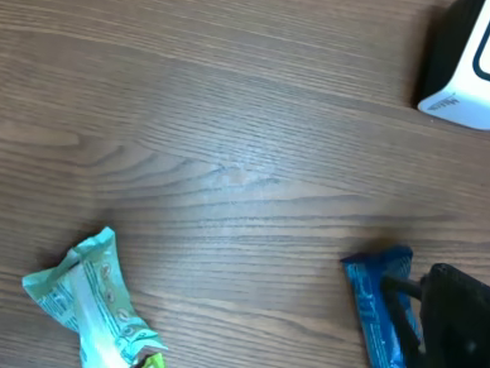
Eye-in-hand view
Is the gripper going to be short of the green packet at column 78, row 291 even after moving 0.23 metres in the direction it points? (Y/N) N.
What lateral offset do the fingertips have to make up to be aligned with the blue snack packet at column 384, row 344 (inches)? 1.4 inches to the right or so.
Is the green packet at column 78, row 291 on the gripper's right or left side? From what I can see, left.
